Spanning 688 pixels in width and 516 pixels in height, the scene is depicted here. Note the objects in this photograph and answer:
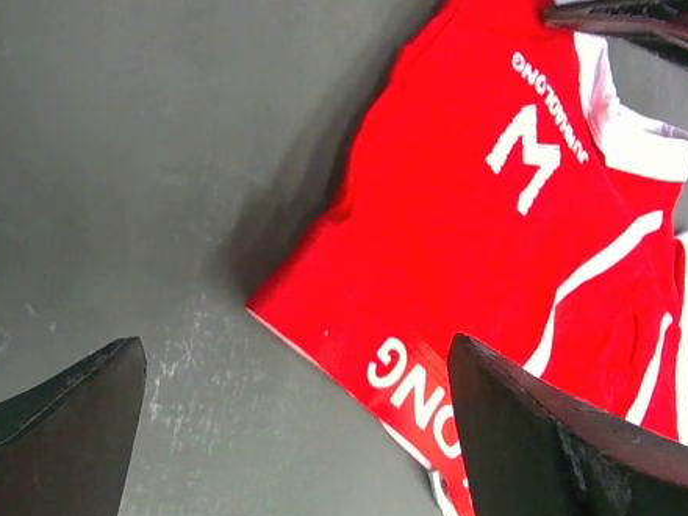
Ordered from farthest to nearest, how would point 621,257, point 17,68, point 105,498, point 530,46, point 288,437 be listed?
point 621,257, point 530,46, point 288,437, point 17,68, point 105,498

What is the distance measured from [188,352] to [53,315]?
4.2 cm

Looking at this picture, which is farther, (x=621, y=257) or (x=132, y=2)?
(x=621, y=257)

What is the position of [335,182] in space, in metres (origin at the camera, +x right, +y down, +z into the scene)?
(-0.003, -0.026, 0.210)

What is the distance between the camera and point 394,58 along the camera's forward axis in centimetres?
21.9

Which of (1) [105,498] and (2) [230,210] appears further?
(2) [230,210]

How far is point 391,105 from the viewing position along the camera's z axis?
0.204m

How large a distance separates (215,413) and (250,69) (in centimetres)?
10.8

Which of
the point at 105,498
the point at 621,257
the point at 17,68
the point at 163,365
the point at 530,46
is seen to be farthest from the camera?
the point at 621,257

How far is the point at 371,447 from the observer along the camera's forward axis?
23.8cm

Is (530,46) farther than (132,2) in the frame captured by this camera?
Yes

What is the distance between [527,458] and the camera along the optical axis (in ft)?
0.325

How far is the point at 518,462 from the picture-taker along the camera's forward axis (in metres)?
0.103

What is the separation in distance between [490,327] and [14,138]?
185mm

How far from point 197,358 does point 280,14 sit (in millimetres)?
110

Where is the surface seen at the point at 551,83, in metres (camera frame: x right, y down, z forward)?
(0.081, -0.069, 0.250)

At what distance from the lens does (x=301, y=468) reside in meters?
0.218

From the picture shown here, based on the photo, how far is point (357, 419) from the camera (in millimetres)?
231

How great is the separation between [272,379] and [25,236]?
0.092 metres

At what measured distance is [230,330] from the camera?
19.2 centimetres

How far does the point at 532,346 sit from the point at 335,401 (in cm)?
9.2

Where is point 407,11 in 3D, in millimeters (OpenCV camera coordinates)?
(22, -87, 220)

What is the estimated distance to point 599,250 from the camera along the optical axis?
28.6cm
